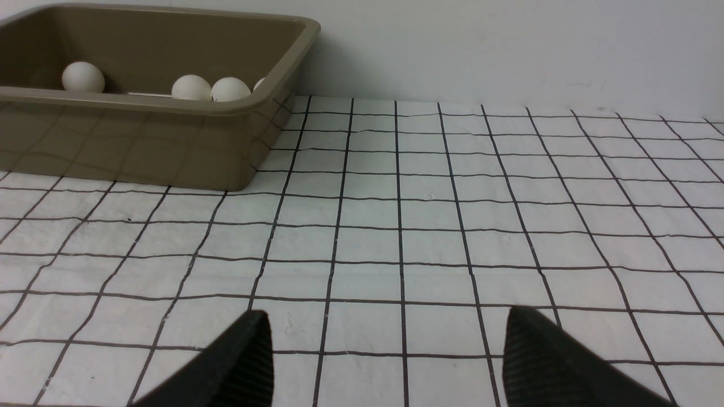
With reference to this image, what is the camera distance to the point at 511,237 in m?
0.384

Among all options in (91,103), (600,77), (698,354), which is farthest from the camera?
(600,77)

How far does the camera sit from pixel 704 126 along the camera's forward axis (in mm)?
544

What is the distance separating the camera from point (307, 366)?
286mm

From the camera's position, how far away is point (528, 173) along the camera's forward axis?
459 millimetres

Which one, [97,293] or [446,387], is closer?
[446,387]

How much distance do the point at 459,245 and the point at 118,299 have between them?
231 mm

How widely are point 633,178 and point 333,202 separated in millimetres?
267

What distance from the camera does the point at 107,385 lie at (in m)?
0.274

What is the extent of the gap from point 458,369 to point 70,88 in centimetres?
48.9

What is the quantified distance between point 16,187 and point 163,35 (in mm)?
215

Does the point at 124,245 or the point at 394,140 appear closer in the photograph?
the point at 124,245

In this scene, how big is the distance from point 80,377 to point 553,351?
0.273m

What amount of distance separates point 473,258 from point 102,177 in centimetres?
31.1

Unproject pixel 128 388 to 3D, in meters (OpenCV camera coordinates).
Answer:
(-0.130, 0.093, 0.273)

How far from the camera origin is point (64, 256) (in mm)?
356

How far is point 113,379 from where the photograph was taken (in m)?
0.278

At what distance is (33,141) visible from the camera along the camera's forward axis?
410mm

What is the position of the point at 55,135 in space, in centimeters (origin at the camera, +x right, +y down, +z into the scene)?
(-24.8, -6.0, 40.2)

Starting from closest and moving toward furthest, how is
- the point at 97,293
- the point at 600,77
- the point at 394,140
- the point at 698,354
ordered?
1. the point at 698,354
2. the point at 97,293
3. the point at 394,140
4. the point at 600,77

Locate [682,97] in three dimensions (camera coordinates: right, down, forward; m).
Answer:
(0.331, -0.123, 0.551)

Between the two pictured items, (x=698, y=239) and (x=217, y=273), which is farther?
(x=698, y=239)

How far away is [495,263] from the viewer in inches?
14.14
